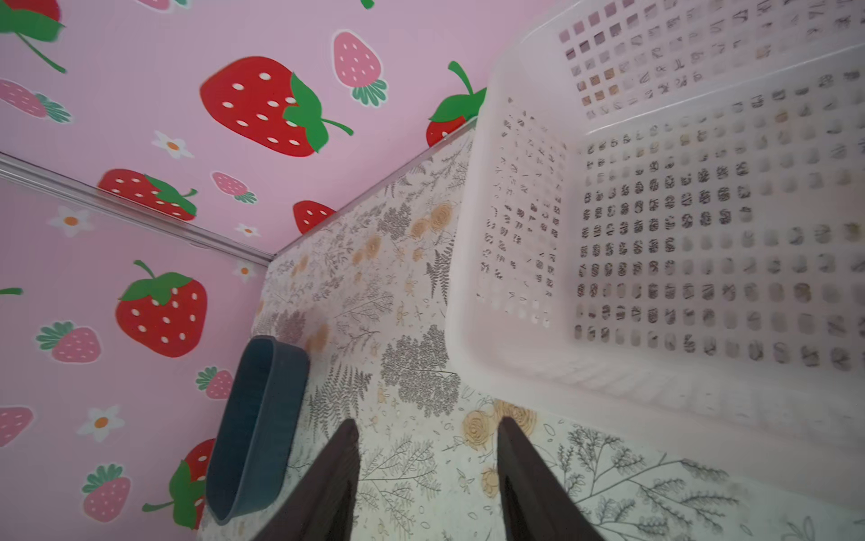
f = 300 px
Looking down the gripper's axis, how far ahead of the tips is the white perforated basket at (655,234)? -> 0.148 m
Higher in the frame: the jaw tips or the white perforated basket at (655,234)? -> the white perforated basket at (655,234)
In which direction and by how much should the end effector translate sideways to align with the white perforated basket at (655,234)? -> right 0.174 m
